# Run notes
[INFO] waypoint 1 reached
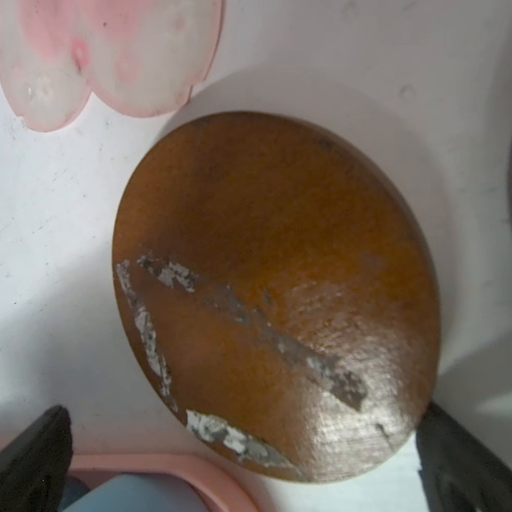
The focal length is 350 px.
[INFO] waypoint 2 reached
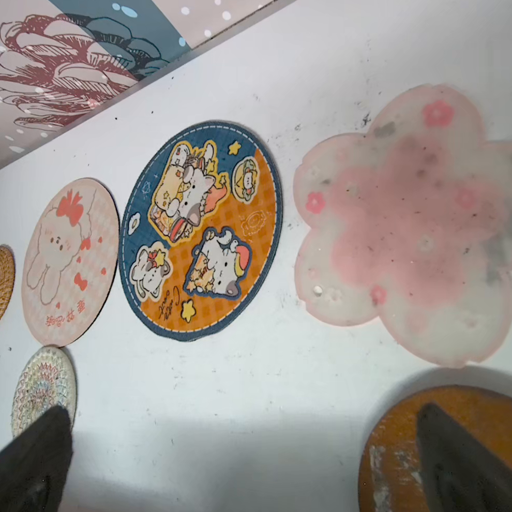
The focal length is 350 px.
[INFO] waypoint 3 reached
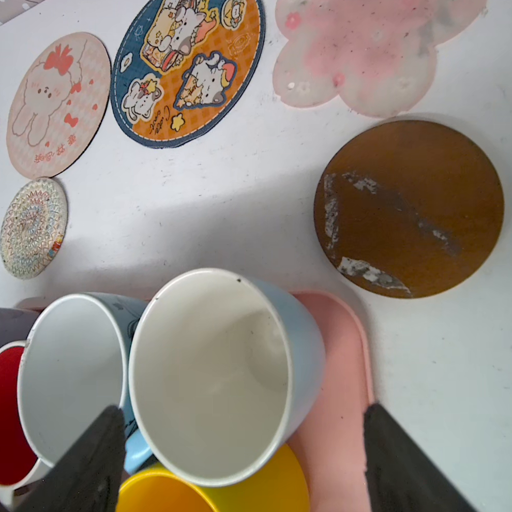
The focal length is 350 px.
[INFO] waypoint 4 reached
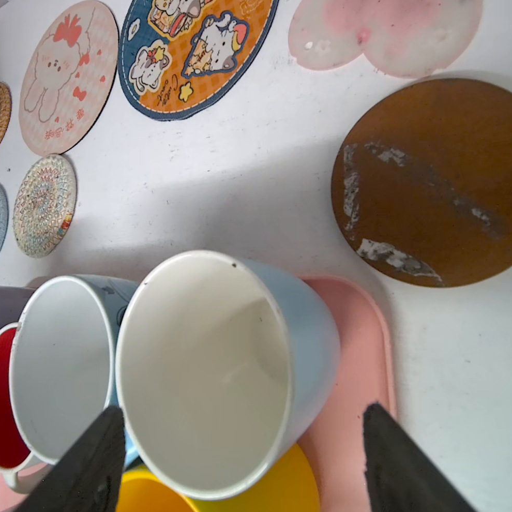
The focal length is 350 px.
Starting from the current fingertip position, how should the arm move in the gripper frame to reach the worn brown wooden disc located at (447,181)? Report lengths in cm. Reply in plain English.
Shift 10.9 cm right, 2.3 cm up and 11.6 cm forward.

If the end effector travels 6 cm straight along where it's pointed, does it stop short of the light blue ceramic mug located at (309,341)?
no

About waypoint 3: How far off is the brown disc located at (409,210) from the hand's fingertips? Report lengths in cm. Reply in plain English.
Approximately 17.4 cm.

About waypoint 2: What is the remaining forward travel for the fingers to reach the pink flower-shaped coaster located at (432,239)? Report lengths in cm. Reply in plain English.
11.6 cm more.

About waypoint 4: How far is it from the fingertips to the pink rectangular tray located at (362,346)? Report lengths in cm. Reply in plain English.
Looks like 12.7 cm.

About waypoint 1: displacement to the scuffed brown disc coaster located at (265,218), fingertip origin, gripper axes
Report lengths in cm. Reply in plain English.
Move 0.6 cm right, 4.6 cm up and 2.5 cm forward.

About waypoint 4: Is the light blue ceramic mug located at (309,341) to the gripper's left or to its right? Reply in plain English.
Right!

